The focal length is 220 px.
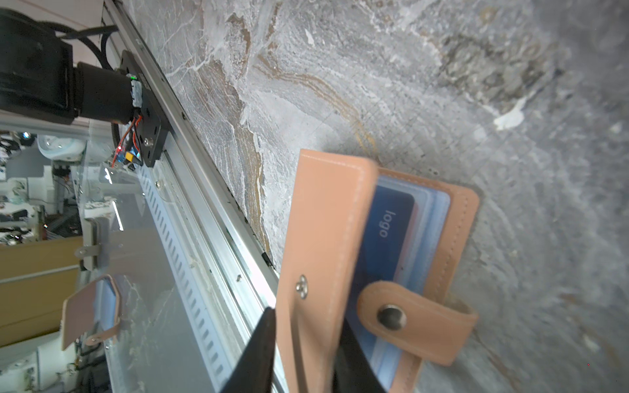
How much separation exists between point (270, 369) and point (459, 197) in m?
0.09

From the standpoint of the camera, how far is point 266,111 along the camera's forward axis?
0.16m

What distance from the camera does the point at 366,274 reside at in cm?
10.7

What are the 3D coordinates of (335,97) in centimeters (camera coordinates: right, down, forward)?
(2.1, -5.2, 12.7)

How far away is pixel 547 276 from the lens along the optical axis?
7.7cm

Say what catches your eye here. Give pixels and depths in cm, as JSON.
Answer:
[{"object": "blue credit card", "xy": [384, 238], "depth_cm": 10.1}]

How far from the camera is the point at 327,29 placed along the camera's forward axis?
129 millimetres

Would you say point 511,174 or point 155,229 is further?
point 155,229

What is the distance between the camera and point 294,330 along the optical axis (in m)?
0.10

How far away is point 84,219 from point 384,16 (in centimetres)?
70.5

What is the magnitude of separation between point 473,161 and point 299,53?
114 millimetres

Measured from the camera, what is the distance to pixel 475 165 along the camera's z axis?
88mm

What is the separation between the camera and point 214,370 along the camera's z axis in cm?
21.1

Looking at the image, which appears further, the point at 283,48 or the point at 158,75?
the point at 158,75

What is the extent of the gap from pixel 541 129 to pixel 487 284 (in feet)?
0.19

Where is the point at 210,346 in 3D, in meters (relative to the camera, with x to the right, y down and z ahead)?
(-0.087, 0.140, 0.214)

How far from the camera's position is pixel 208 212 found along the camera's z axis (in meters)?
0.22

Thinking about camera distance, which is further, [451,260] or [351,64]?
[351,64]
